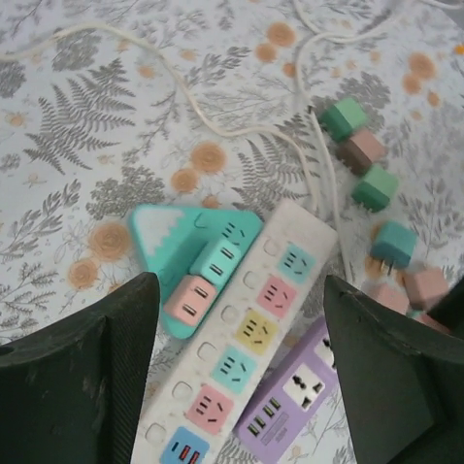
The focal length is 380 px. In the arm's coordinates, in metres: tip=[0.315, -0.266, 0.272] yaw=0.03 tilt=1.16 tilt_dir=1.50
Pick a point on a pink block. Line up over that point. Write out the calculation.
Pink block: at (192, 298)
Where the gripper would land: (196, 315)
Gap right in the image ≈ -0.005 m
Gap up in the image ≈ 0.014 m
Image right, in the arm's axes = (cos(yaw), sin(yaw)) = (cos(0.03), sin(0.03)) = (1.000, 0.030)
Image up, in the arm's axes = (-sin(yaw), cos(yaw)) = (-0.030, 1.000)
Move = gap right × image right + gap up × image up = -0.005 × (1.000, 0.030) + 0.014 × (-0.030, 1.000) = (-0.005, 0.014) m
Target = tip + move = (0.315, -0.266) + (-0.005, 0.014) = (0.310, -0.252) m
Length of the move = √((-0.005)² + 0.014²) = 0.015 m
Lined up before moving (within 0.02 m)? 0.015 < 0.02, so yes
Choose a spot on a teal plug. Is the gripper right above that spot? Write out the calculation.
Teal plug: at (392, 248)
Where the gripper would land: (196, 315)
Gap right in the image ≈ 0.231 m
Gap up in the image ≈ 0.085 m
Image right, in the arm's axes = (cos(yaw), sin(yaw)) = (cos(0.03), sin(0.03)) = (1.000, 0.030)
Image up, in the arm's axes = (-sin(yaw), cos(yaw)) = (-0.030, 1.000)
Move = gap right × image right + gap up × image up = 0.231 × (1.000, 0.030) + 0.085 × (-0.030, 1.000) = (0.228, 0.092) m
Target = tip + move = (0.315, -0.266) + (0.228, 0.092) = (0.543, -0.174) m
Length of the move = √(0.228² + 0.092²) = 0.246 m
Lined up (within 0.02 m)? 0.246 ≥ 0.02, so no
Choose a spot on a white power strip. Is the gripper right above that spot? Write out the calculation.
White power strip: at (187, 421)
Where the gripper would land: (196, 315)
Gap right in the image ≈ -0.001 m
Gap up in the image ≈ -0.092 m
Image right, in the arm's axes = (cos(yaw), sin(yaw)) = (cos(0.03), sin(0.03)) = (1.000, 0.030)
Image up, in the arm's axes = (-sin(yaw), cos(yaw)) = (-0.030, 1.000)
Move = gap right × image right + gap up × image up = -0.001 × (1.000, 0.030) + (-0.092) × (-0.030, 1.000) = (0.002, -0.092) m
Target = tip + move = (0.315, -0.266) + (0.002, -0.092) = (0.317, -0.358) m
Length of the move = √(0.002² + (-0.092)²) = 0.092 m
Lined up (within 0.02 m)? 0.092 ≥ 0.02, so no
